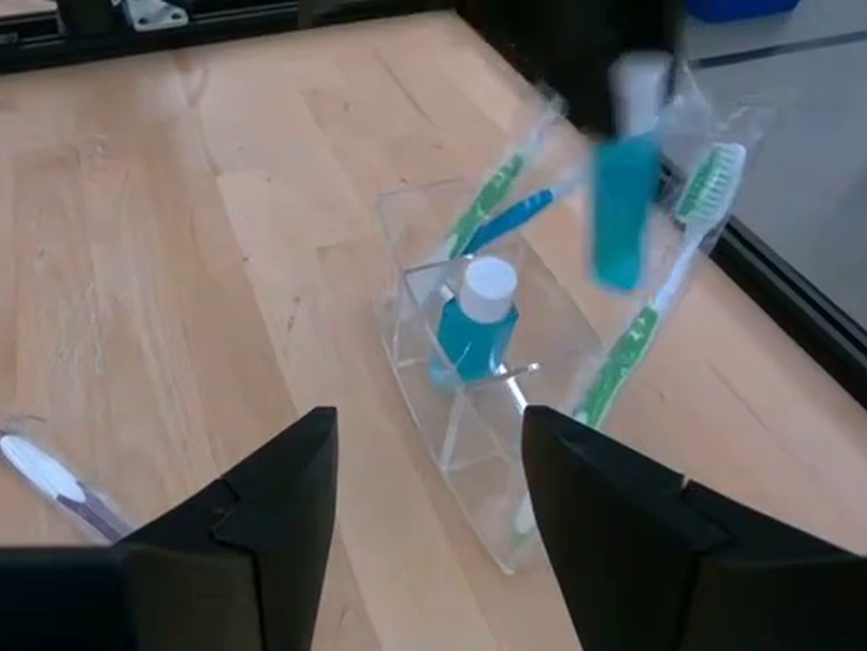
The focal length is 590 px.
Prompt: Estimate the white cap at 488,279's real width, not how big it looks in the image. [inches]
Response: 0.9

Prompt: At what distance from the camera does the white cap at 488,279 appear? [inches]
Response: 10.5

